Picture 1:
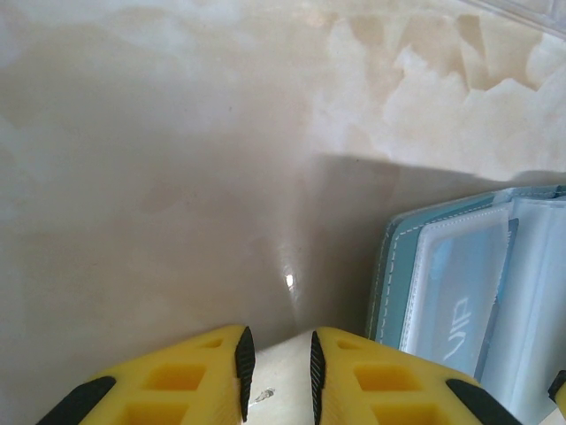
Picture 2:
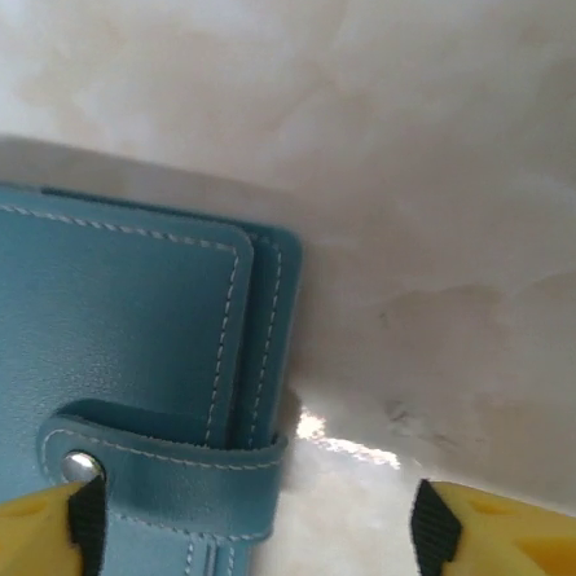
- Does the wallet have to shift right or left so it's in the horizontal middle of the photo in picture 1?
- left
